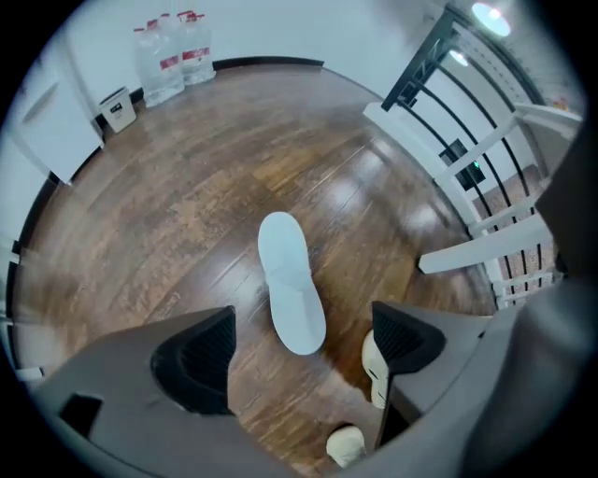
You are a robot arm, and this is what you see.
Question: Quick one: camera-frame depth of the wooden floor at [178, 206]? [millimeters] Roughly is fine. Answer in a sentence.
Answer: The wooden floor at [178, 206] lies at roughly 305 mm from the camera.

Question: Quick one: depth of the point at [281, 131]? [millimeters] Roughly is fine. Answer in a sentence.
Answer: The point at [281, 131] lies at roughly 483 mm from the camera.

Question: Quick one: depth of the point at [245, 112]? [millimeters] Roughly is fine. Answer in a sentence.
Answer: The point at [245, 112] lies at roughly 484 mm from the camera.

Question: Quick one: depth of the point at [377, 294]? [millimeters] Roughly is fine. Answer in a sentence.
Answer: The point at [377, 294] lies at roughly 367 mm from the camera.

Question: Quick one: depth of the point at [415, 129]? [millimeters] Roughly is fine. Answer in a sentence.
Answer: The point at [415, 129] lies at roughly 684 mm from the camera.

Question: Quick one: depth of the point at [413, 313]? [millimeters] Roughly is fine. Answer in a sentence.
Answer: The point at [413, 313] lies at roughly 68 mm from the camera.

